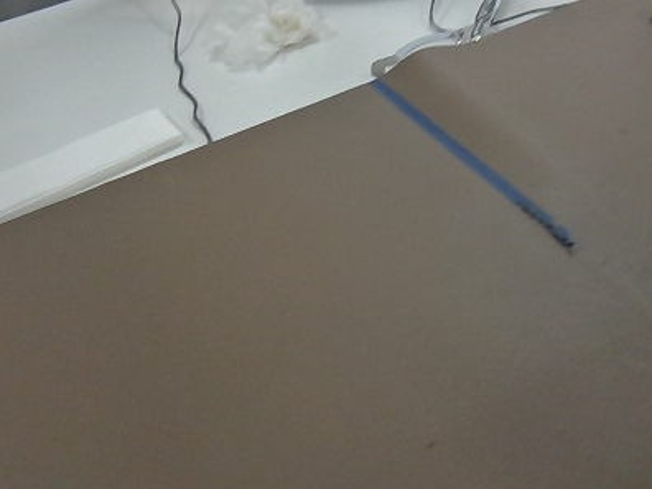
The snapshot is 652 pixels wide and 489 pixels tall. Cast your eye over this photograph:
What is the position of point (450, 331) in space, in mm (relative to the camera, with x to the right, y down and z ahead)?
(63, 44, 391)

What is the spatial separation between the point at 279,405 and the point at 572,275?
16.4 centimetres

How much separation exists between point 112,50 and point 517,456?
686 mm

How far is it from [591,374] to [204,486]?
0.187 m

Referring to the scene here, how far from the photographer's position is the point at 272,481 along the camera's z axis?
36.0 centimetres

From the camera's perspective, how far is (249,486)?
1.185ft

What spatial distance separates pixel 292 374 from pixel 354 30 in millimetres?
484

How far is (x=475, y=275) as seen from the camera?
1.345 feet

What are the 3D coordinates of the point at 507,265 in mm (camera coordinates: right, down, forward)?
(97, 11, 410)

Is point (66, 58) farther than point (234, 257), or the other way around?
point (66, 58)

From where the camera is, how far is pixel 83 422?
40.5 cm

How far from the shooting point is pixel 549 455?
1.112 feet

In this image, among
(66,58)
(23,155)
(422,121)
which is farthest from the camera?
(66,58)

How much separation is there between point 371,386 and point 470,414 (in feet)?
0.165

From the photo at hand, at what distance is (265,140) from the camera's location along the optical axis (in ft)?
1.720

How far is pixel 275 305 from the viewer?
0.427 m

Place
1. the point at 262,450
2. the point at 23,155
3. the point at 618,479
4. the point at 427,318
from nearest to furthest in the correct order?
the point at 618,479 < the point at 262,450 < the point at 427,318 < the point at 23,155

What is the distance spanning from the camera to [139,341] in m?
0.431

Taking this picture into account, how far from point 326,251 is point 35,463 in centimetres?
18.7

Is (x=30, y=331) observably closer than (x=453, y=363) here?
No

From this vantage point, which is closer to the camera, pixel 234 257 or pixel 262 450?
pixel 262 450

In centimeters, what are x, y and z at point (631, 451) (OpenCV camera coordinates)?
(13.1, 8.9, 33.2)

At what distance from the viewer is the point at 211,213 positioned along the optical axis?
1.597ft
